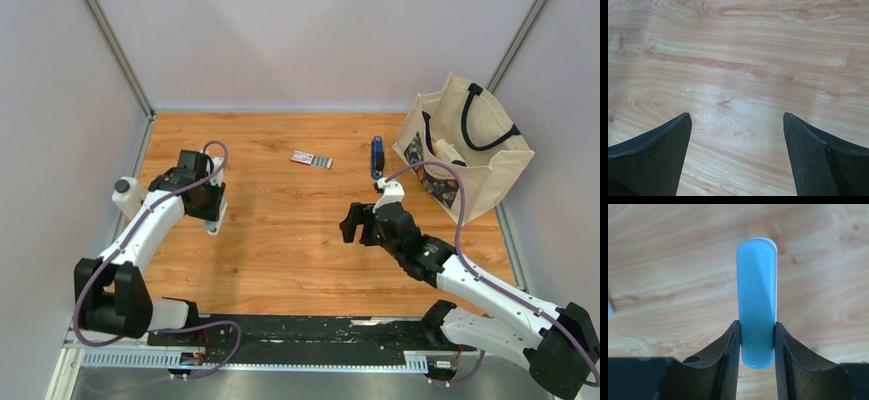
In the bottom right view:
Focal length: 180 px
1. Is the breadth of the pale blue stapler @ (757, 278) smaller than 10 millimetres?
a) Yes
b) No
b
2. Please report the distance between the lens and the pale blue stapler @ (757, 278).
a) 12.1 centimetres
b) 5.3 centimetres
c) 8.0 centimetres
a
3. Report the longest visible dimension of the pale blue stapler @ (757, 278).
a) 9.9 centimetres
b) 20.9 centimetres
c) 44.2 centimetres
a
